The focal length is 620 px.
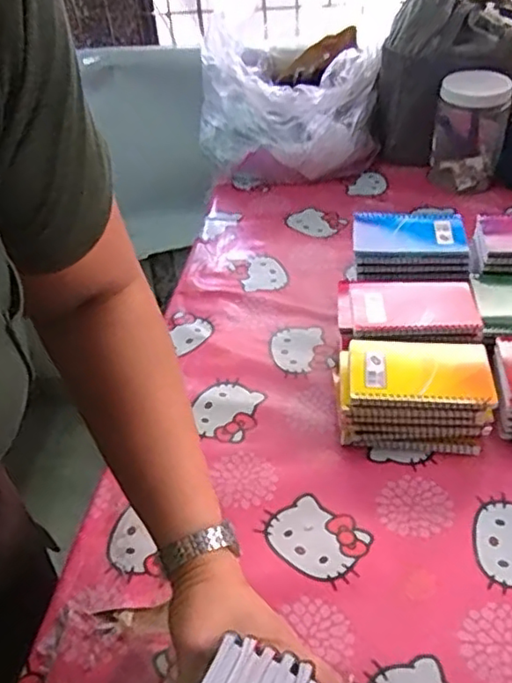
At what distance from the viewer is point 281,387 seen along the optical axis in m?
0.68

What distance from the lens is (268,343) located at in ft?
2.41

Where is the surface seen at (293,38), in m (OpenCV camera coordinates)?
(0.064, -0.516, 1.052)

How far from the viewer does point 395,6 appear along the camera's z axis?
1013 mm

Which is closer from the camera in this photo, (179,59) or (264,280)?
(264,280)

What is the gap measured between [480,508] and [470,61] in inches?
26.16

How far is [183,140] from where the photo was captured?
1.17 metres

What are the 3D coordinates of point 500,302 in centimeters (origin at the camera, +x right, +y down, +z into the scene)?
(27.7, -4.4, 70.2)

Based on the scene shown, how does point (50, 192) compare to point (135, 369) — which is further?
point (135, 369)

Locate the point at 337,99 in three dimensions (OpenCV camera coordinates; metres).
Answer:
(0.124, -0.367, 0.940)

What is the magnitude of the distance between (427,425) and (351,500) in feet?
0.33

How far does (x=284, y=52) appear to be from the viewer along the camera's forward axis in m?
1.06

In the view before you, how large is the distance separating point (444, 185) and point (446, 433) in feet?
1.69

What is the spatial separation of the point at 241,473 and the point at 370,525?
0.13 metres

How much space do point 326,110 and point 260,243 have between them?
24.0 centimetres

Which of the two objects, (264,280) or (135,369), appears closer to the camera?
(135,369)

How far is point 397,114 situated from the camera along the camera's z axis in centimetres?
97.6

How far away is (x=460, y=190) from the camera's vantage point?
96.0 cm

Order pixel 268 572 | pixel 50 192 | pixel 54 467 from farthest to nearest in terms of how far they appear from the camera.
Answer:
pixel 54 467
pixel 268 572
pixel 50 192

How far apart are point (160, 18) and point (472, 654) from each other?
3.536 ft

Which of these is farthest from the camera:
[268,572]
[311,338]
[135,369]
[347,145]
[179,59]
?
[179,59]

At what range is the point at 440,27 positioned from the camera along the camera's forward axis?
0.89 metres

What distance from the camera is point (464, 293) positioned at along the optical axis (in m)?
0.69
